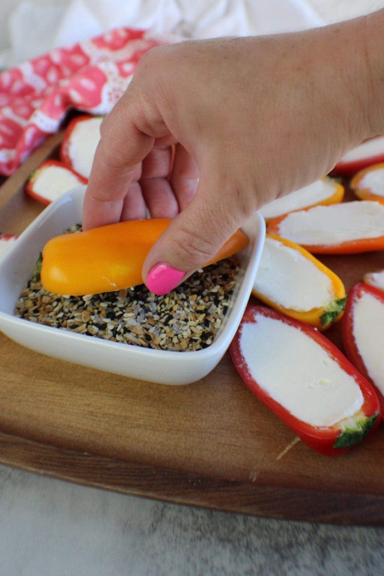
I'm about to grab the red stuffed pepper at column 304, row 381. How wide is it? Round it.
Close to 3 centimetres.

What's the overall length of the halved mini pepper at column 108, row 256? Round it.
Estimated 8 centimetres.

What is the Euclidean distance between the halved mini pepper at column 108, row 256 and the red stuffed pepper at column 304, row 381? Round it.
It comes to 9 centimetres.

